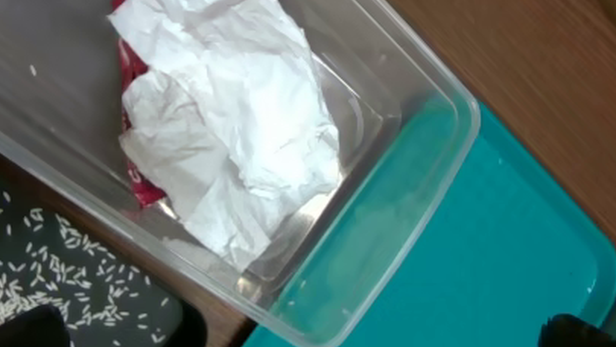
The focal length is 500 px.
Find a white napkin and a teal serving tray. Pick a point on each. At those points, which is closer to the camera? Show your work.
White napkin: pixel (231, 139), depth ≈ 30.5 cm
Teal serving tray: pixel (511, 261), depth ≈ 45.9 cm
Comparison: 30.5 < 45.9
Closer: white napkin
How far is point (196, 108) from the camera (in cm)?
29.3
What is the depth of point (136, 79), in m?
0.279
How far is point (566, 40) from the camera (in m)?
0.476
